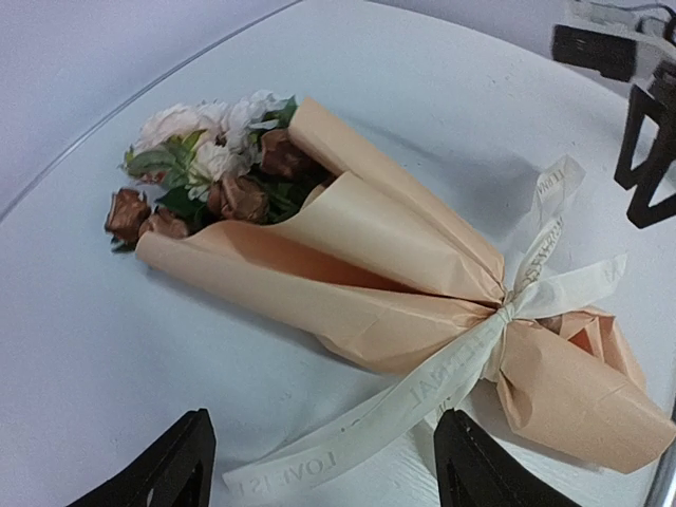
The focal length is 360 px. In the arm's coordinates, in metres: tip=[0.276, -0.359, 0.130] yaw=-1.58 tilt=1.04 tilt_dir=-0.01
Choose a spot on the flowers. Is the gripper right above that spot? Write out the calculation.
Flowers: at (211, 169)
Spot straight below the gripper: (331, 446)
Offset right in the image ≈ -0.093 m
Offset up in the image ≈ 0.191 m
Image right, in the arm's axes = (cos(yaw), sin(yaw)) = (cos(-1.58), sin(-1.58)) = (-0.009, -1.000)
Image up, in the arm's axes = (-sin(yaw), cos(yaw)) = (1.000, -0.009)
Move = offset right × image right + offset up × image up = -0.093 × (-0.009, -1.000) + 0.191 × (1.000, -0.009) = (0.192, 0.091) m
Goal = tip + move = (0.276, -0.359) + (0.192, 0.091) = (0.468, -0.268) m
Length of the move = √(0.192² + 0.091²) = 0.212 m
Lined up (within 0.02 m)? 0.212 ≥ 0.02, so no
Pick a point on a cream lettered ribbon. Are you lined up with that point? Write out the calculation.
Cream lettered ribbon: at (423, 391)
Spot straight below the gripper: (331, 446)
Offset right in the image ≈ 0.047 m
Offset up in the image ≈ 0.025 m
Image right, in the arm's axes = (cos(yaw), sin(yaw)) = (cos(-1.58), sin(-1.58)) = (-0.009, -1.000)
Image up, in the arm's axes = (-sin(yaw), cos(yaw)) = (1.000, -0.009)
Move = offset right × image right + offset up × image up = 0.047 × (-0.009, -1.000) + 0.025 × (1.000, -0.009) = (0.025, -0.047) m
Goal = tip + move = (0.276, -0.359) + (0.025, -0.047) = (0.301, -0.406) m
Length of the move = √(0.025² + (-0.047)²) = 0.053 m
Lined up (within 0.02 m)? 0.053 ≥ 0.02, so no
